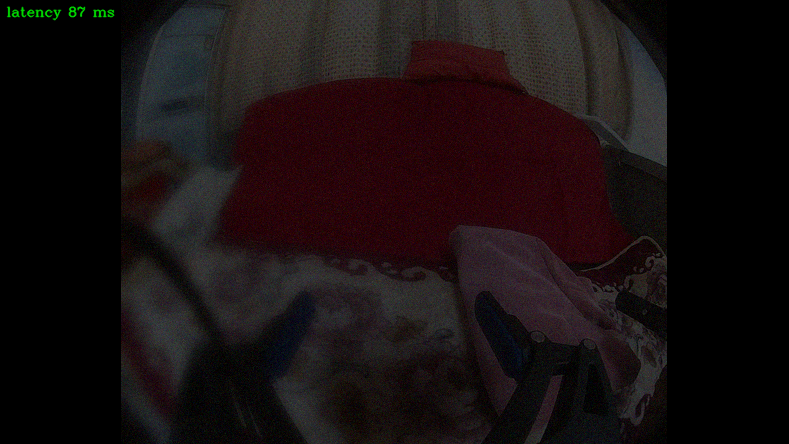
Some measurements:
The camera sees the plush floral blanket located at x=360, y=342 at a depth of 24cm.
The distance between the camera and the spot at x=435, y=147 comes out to 48cm.
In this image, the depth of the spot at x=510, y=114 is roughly 46cm.
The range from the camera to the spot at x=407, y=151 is 49cm.
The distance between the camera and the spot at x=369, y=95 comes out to 52cm.
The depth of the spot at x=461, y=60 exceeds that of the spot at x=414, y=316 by 23cm.
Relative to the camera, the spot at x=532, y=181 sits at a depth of 44cm.
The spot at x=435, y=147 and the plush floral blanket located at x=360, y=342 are 45cm apart.
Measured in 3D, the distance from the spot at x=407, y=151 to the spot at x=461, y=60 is 44cm.
